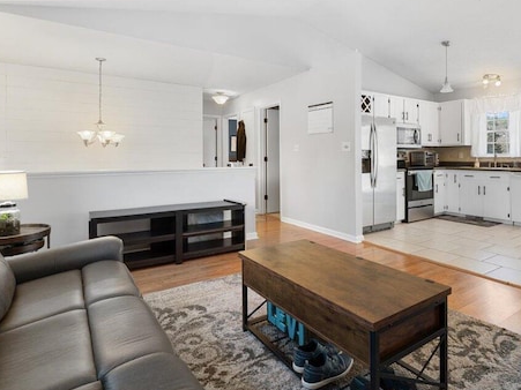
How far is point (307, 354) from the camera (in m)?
1.761
